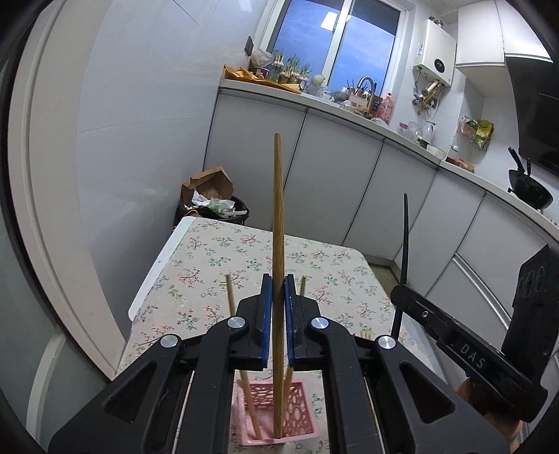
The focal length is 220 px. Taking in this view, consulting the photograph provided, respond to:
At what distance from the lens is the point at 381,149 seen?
921mm

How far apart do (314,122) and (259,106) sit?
0.835ft

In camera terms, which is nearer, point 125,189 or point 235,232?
point 125,189

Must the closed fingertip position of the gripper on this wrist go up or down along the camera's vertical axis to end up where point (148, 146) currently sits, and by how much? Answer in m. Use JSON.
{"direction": "up", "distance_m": 0.237}

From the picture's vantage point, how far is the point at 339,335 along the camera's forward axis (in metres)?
0.071

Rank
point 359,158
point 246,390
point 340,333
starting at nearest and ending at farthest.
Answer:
1. point 340,333
2. point 246,390
3. point 359,158

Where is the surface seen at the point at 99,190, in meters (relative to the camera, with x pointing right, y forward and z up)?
(-0.338, 0.293, 0.071)

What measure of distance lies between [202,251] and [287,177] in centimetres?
62.0

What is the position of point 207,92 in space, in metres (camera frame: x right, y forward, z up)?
(-0.277, 0.669, 0.521)

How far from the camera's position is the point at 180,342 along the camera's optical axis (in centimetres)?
6.6

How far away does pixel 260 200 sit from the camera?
1040mm

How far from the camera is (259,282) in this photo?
1.520ft

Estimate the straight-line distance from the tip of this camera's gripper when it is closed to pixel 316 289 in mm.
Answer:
390

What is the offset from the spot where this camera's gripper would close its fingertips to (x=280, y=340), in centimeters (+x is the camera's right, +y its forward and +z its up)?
(0.1, -1.6, -3.1)

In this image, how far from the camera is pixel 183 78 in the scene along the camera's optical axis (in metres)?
0.456

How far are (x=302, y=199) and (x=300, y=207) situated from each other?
0.142 ft

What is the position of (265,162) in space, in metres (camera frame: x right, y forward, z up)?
(-0.067, 0.953, 0.301)

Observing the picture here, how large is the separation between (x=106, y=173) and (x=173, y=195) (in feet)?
1.297

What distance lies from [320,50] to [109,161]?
1638 millimetres

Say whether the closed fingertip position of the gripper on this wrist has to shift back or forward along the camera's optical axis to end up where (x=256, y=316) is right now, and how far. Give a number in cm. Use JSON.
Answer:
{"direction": "back", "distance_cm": 4.5}

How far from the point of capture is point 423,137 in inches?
47.38

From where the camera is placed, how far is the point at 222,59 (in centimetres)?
66.3

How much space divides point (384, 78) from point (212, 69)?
4.721ft

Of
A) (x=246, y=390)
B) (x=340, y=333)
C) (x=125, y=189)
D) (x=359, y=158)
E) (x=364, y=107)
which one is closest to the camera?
(x=340, y=333)

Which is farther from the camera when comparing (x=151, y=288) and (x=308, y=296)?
(x=308, y=296)

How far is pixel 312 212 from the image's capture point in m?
1.077

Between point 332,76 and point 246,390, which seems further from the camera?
point 332,76
